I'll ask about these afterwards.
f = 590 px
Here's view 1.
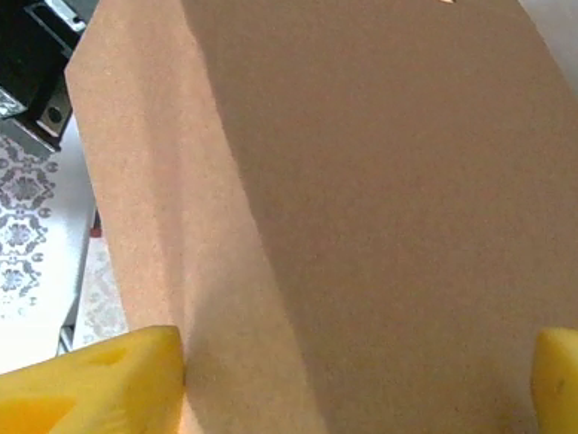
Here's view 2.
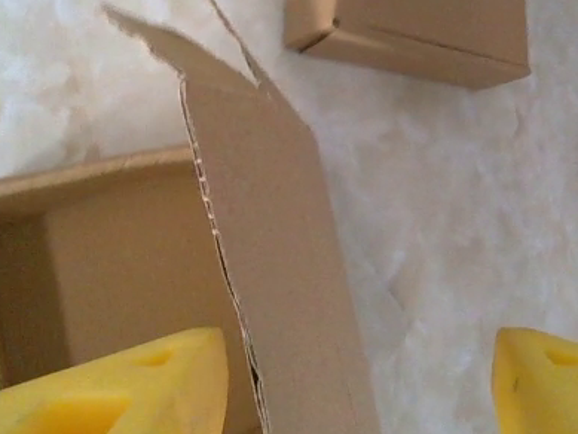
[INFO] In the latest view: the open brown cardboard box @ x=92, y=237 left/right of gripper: left
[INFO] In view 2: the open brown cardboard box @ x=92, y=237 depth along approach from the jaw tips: 16.6 cm
